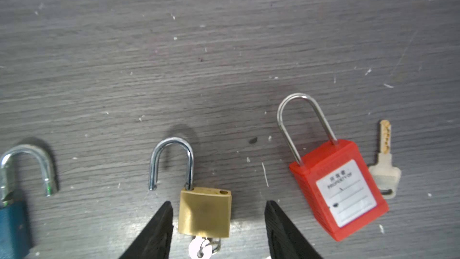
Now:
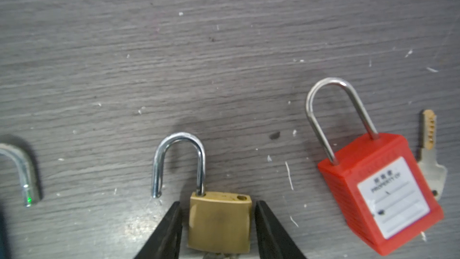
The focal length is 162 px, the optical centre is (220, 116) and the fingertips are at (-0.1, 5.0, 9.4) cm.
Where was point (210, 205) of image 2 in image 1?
[197, 198]
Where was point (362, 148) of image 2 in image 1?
[323, 152]
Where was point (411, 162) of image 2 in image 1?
[360, 164]
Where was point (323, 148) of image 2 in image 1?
[291, 152]
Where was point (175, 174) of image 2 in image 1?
[169, 171]
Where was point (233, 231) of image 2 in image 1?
[216, 219]
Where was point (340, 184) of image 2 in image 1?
[304, 182]
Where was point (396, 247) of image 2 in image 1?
[349, 234]
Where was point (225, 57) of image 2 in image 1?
[211, 74]
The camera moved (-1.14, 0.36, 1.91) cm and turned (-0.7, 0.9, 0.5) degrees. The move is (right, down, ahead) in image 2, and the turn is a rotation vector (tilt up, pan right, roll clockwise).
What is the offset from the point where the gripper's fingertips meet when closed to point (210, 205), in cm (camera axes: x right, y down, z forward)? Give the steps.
Same point in image 1: (197, 198)
Lens distortion: small
With the camera's turn undone = (197, 198) rotated by (0.7, -0.9, -0.5) degrees = (195, 196)
Parallax in x = 195 - 210 = -15 px
Pixels from centre = 195 - 220 = -25 px
Depth = (focal length * move right - pixels from centre * move ahead) / parallax = (162 * (-1.14) - (-25) * 1.91) / (-15) = (-184.68 - (-47.75)) / (-15) = -136.93 / (-15) = 9.1 cm
Right of the camera ~ -0.5 cm
Down from the camera ~ 4.7 cm
Offset = (right, down, depth) - fingertips = (-0.5, 4.7, 9.1) - (-0.1, 5.0, 9.4) = (-0.4, -0.3, -0.3) cm
If I closed now, would that point be between the fingertips? yes
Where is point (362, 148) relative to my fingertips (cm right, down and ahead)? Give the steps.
Same point in image 1: (323, 152)
Lens distortion: small
With the camera's turn undone = (323, 152) rotated by (0.7, -0.9, -0.5) degrees = (319, 149)
Parallax in x = 319 - 362 = -43 px
Pixels from centre = 319 - 220 = 99 px
Depth = (focal length * move right - pixels from centre * move ahead) / parallax = (162 * (-1.14) - 99 * 1.91) / (-43) = (-184.68 - 189.09) / (-43) = -373.77 / (-43) = 8.7 cm
Right of the camera = (x - centre x) * depth / focal length = (362 - 220) * 8.7 / 162 = 7.6 cm
Down from the camera = (y - centre y) * depth / focal length = (148 - 116) * 8.7 / 162 = 1.7 cm
Offset = (right, down, depth) - fingertips = (7.6, 1.7, 8.7) - (-0.1, 5.0, 9.4) = (7.7, -3.3, -0.7) cm
If I closed now, would that point be between the fingertips? no
